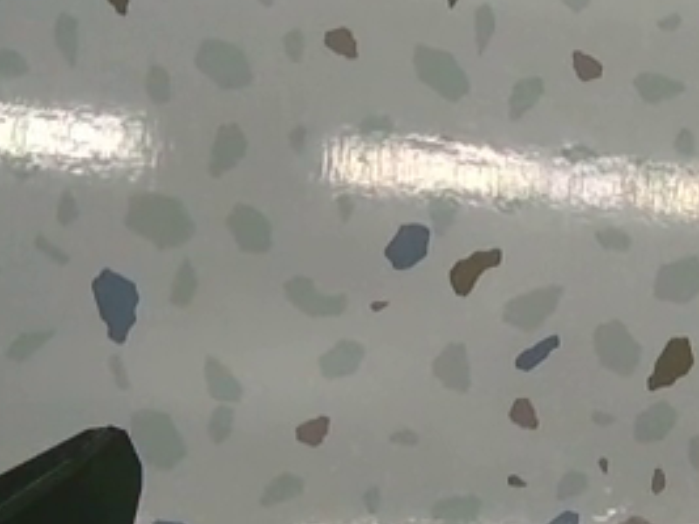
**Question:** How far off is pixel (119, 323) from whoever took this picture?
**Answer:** That's 31 centimeters.

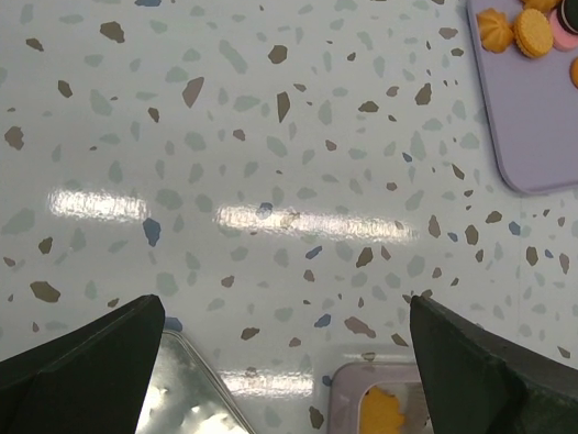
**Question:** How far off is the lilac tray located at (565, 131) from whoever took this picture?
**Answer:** That's 43 centimeters.

